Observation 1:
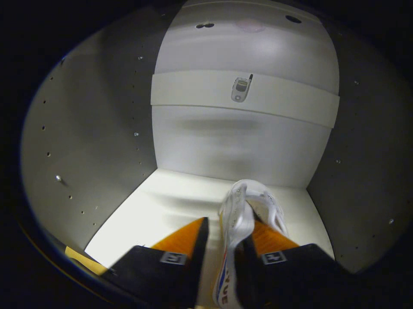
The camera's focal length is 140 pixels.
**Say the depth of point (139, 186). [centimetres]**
23.8 cm

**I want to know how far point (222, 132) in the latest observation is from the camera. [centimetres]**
23.3 cm

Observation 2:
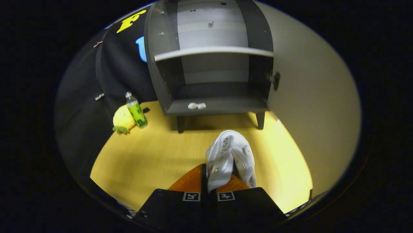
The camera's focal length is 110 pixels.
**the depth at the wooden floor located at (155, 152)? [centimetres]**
33.8 cm

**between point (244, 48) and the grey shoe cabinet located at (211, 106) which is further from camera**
point (244, 48)

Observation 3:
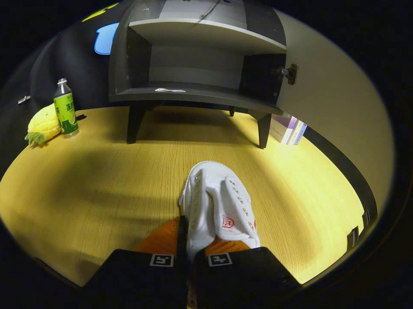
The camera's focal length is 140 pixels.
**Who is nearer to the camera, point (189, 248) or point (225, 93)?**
point (189, 248)

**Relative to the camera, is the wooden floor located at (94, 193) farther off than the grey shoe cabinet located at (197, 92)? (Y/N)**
N

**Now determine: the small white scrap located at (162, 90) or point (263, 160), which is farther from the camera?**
point (263, 160)

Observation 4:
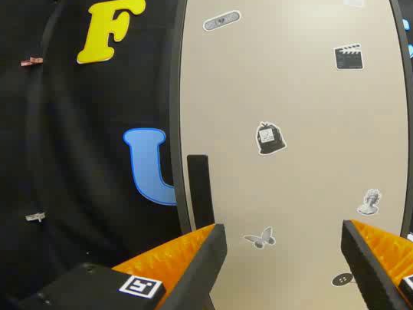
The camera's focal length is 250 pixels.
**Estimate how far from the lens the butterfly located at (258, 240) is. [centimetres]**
35.9 cm

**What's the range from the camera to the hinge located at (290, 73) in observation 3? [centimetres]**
20.3 cm

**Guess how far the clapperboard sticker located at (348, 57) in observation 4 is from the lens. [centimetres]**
28.2 cm

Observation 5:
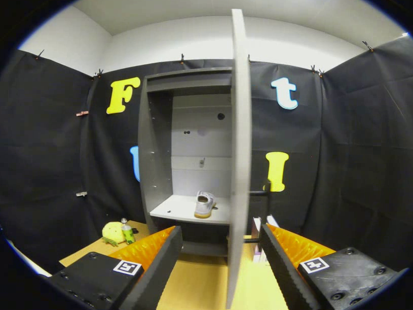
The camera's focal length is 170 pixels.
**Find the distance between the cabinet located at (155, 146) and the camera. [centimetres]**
68.3 cm

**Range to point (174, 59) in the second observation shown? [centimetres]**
35.0 cm

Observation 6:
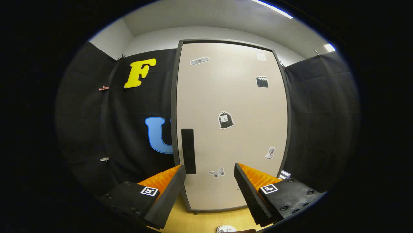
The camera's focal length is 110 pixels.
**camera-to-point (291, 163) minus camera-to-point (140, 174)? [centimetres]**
10.2 cm

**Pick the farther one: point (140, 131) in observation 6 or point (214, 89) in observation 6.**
point (140, 131) in observation 6

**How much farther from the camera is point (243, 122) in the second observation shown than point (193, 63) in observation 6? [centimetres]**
17.4 cm

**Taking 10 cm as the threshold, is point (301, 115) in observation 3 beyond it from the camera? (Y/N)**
Y

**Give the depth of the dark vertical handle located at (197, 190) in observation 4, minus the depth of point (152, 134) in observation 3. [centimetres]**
5.2 cm

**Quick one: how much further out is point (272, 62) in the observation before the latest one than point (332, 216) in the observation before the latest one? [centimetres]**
17.4 cm

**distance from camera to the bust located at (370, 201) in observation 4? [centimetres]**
30.5 cm

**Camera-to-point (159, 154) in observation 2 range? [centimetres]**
32.9 cm

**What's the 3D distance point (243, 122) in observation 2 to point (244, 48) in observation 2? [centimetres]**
42.5 cm

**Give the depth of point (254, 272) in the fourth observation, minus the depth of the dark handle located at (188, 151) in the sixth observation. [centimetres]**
9.8 cm

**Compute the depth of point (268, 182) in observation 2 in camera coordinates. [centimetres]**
22.1 cm

